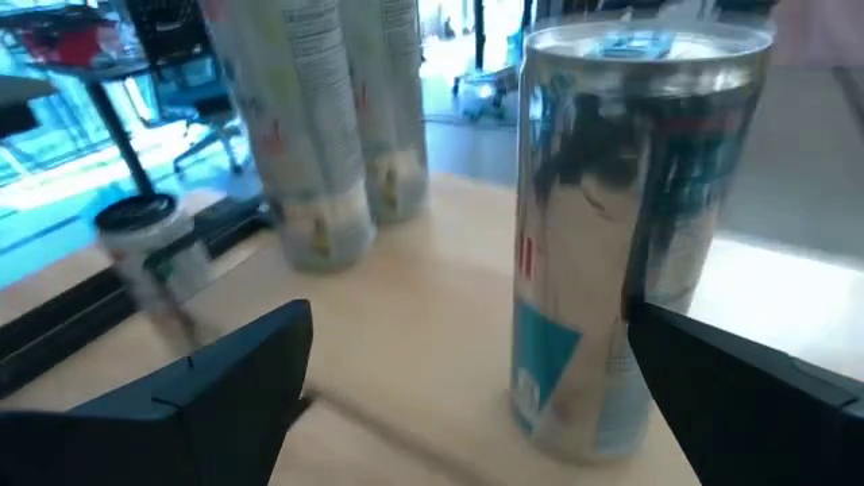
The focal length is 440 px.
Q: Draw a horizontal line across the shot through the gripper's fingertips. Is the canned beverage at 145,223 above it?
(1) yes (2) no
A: 1
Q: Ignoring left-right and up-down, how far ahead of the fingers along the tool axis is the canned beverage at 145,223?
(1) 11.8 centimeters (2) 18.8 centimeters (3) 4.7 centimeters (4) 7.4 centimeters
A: 2
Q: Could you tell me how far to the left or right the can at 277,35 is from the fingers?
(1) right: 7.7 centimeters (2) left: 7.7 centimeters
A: 2
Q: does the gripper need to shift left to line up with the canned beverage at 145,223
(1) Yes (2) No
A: 1
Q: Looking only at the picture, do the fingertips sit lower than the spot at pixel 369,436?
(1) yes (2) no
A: 2
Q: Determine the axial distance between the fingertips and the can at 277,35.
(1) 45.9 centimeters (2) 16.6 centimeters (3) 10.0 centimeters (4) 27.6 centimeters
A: 3
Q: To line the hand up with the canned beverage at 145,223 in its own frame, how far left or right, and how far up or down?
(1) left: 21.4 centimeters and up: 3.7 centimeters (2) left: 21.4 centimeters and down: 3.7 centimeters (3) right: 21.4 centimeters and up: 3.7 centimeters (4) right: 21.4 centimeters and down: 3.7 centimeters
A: 2
